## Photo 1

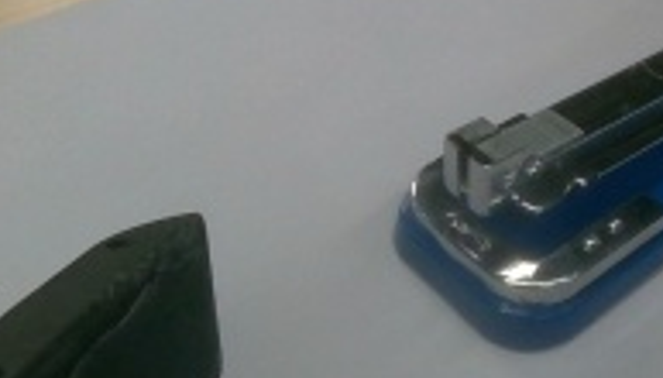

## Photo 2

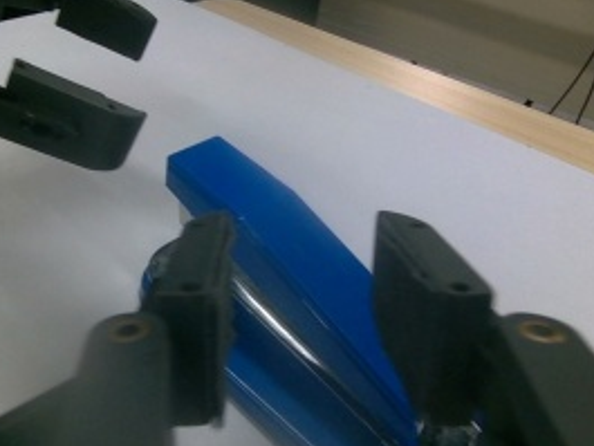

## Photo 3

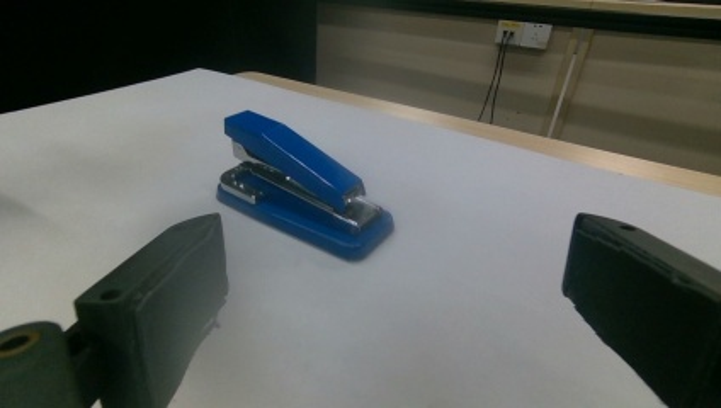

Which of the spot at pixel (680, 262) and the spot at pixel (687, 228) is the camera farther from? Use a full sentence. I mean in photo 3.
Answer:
Comparing how far the spot at pixel (680, 262) and the spot at pixel (687, 228) are from the camera, the farther is the spot at pixel (687, 228).
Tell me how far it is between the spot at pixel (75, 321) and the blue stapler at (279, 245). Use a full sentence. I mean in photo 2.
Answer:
The actual distance between the spot at pixel (75, 321) and the blue stapler at (279, 245) is close to 0.089 meters.
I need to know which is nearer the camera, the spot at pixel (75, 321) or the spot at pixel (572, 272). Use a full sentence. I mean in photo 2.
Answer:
Between the spot at pixel (75, 321) and the spot at pixel (572, 272), the one that comes first in depth is the spot at pixel (75, 321).
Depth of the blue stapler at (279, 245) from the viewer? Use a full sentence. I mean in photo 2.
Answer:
Measured from the camera, the blue stapler at (279, 245) is 0.142 meters away.
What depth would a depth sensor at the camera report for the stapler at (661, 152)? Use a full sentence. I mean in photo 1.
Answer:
The scene depth at the stapler at (661, 152) is 0.180 meters.
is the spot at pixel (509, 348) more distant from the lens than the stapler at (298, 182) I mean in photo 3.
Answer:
no
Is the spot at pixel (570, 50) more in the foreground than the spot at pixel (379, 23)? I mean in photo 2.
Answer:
yes
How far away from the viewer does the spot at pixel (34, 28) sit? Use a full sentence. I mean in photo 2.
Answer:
The spot at pixel (34, 28) is at a depth of 0.389 meters.
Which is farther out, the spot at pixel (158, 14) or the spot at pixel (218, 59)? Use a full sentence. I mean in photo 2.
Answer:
Between the spot at pixel (158, 14) and the spot at pixel (218, 59), the object deeper in the scene is the spot at pixel (158, 14).
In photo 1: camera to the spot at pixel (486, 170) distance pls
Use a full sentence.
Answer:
The distance from the camera to the spot at pixel (486, 170) comes out to 0.155 meters.
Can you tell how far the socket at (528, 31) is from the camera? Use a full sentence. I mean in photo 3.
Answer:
Looking through the camera, the socket at (528, 31) is about 1.234 meters away.
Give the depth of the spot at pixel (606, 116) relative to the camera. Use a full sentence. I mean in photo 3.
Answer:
From where the picture was taken, the spot at pixel (606, 116) is about 1.256 meters away.
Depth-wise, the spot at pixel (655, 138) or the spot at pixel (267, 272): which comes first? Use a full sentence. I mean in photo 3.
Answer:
Of the spot at pixel (267, 272) and the spot at pixel (655, 138), the one nearer the lens is the spot at pixel (267, 272).
